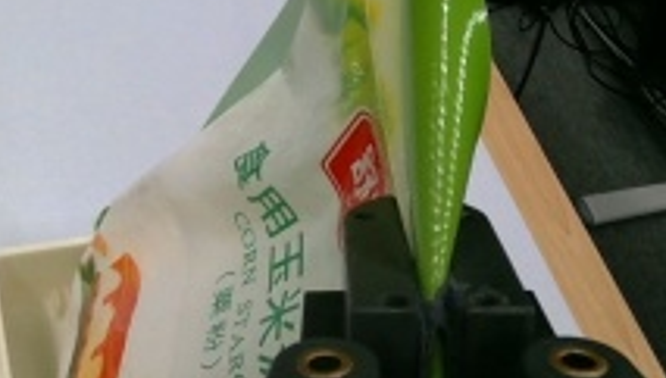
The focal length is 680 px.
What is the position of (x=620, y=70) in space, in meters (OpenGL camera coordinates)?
(0.825, 0.340, -1.927)

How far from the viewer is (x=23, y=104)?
12.83 inches

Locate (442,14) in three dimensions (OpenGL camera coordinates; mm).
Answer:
(15, 24, -92)

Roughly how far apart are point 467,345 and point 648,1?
2.13m

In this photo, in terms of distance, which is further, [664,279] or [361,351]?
[664,279]

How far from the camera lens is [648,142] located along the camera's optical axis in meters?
1.83

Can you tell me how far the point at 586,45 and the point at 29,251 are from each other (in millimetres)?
1916

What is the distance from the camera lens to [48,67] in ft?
1.12

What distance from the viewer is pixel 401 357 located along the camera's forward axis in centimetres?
7.7

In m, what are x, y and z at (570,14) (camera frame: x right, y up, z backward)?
(0.672, 0.494, -1.909)

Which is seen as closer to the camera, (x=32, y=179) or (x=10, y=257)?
(x=10, y=257)

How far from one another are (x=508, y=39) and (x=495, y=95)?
1.32 metres

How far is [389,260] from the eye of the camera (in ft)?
0.29

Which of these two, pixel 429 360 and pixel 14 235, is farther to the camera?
pixel 14 235

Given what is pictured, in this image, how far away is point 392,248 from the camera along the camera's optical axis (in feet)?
0.30

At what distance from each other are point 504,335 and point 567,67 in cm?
189.5

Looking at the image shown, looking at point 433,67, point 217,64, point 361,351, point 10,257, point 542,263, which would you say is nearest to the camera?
point 361,351

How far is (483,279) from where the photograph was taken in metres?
0.08

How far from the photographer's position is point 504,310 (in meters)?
0.08

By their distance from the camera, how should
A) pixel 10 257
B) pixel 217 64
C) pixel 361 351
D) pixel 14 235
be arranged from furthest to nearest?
pixel 217 64, pixel 14 235, pixel 10 257, pixel 361 351

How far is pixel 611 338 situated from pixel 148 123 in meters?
0.32

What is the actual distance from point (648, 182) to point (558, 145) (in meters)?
0.30

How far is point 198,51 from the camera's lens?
0.39 metres
